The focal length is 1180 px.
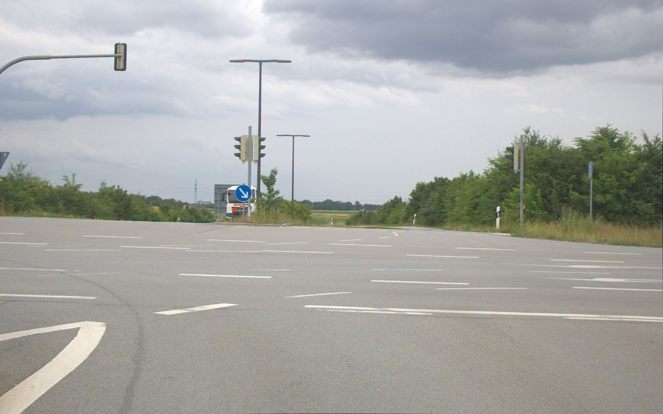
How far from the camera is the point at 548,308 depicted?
1474 cm

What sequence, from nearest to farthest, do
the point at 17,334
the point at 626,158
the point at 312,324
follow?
the point at 17,334
the point at 312,324
the point at 626,158

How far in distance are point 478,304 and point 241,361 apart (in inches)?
227

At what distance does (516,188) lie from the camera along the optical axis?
178ft

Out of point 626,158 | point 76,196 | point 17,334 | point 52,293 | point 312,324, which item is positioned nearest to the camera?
point 17,334

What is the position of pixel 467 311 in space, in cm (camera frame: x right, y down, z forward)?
(166, 130, 1424)

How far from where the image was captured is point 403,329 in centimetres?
1244

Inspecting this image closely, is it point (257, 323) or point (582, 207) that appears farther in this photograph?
point (582, 207)

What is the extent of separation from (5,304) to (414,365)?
217 inches

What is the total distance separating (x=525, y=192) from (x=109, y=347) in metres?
39.7

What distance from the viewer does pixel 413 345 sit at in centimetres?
1126

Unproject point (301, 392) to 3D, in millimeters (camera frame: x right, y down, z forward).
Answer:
(-204, 1375, 8611)

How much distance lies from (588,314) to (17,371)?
7.49 metres

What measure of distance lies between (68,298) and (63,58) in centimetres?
3118

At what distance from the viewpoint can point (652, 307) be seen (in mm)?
15299

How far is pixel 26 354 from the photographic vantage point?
9.91 metres

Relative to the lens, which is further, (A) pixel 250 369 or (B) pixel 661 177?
(B) pixel 661 177

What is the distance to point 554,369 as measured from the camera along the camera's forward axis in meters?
10.1

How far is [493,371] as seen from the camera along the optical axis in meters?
9.96

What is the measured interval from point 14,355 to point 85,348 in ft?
2.10

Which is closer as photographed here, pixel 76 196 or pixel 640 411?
pixel 640 411

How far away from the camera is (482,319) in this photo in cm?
1351

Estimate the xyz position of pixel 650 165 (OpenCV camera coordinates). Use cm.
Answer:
(1280, -148, 4722)
